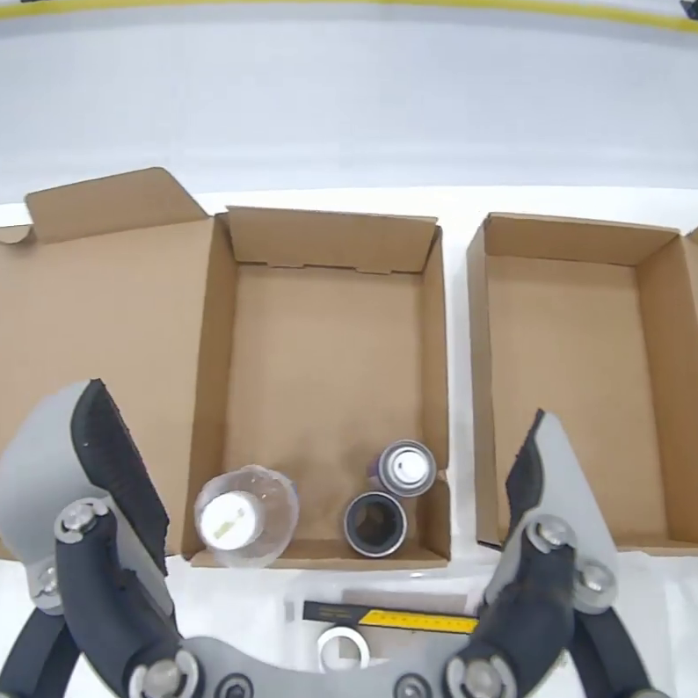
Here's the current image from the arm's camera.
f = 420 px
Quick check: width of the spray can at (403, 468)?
4.6cm
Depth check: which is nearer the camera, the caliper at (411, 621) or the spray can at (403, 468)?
the spray can
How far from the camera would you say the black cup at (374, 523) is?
34.5cm
